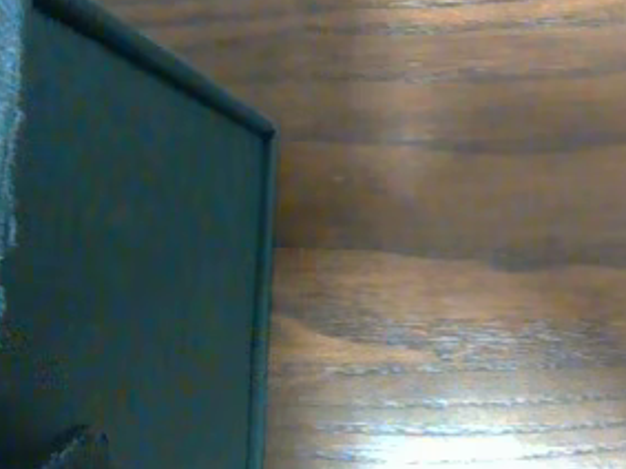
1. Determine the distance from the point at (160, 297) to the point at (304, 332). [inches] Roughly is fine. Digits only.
2
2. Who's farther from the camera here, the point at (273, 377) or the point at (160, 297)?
point at (273, 377)
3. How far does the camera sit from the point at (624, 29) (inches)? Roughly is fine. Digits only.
6
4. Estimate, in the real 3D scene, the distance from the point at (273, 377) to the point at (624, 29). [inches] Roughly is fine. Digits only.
4
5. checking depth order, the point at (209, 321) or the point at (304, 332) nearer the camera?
point at (209, 321)
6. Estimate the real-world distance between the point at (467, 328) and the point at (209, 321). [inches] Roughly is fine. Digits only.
2
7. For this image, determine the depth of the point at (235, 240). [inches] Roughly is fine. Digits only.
6
